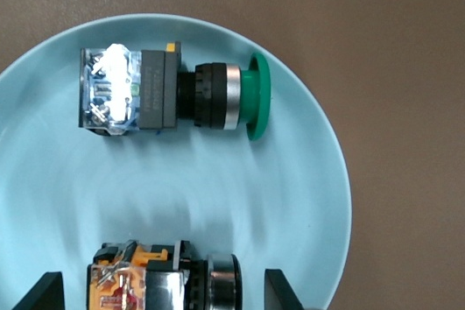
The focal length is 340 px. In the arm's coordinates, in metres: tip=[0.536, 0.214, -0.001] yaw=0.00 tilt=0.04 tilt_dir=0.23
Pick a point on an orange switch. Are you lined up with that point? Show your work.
Orange switch: pixel (133, 296)
Where the gripper would land: (166, 277)
Gap right in the picture ~ -0.014 m
Gap up in the picture ~ 0.000 m
Picture right, in the arm's axes = (cos(yaw), sin(yaw)) = (cos(0.00), sin(0.00)) = (1.000, 0.000)
Picture up, in the arm's axes = (-sin(yaw), cos(yaw)) = (0.000, 1.000)
Move = gap right * picture right + gap up * picture up = -0.014 * (1.000, 0.000) + 0.000 * (0.000, 1.000) = (-0.014, 0.000) m
New position = tip + move = (0.536, 0.214) + (-0.014, 0.000) = (0.522, 0.214) m
Length of the move = sqrt((-0.014)**2 + 0.000**2) = 0.014 m
Lined up (within 0.02 m)? 0.014 < 0.02, so yes
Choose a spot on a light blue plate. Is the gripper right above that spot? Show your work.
Light blue plate: pixel (10, 197)
Where the gripper would land: (166, 277)
Gap right in the picture ~ -0.076 m
Gap up in the picture ~ 0.039 m
Picture right, in the arm's axes = (cos(yaw), sin(yaw)) = (cos(0.00), sin(0.00)) = (1.000, 0.000)
Picture up, in the arm's axes = (-sin(yaw), cos(yaw)) = (0.000, 1.000)
Move = gap right * picture right + gap up * picture up = -0.076 * (1.000, 0.000) + 0.039 * (0.000, 1.000) = (-0.076, 0.039) m
New position = tip + move = (0.536, 0.214) + (-0.076, 0.039) = (0.460, 0.253) m
Length of the move = sqrt((-0.076)**2 + 0.039**2) = 0.085 m
Lined up (within 0.02 m)? 0.085 >= 0.02, so no
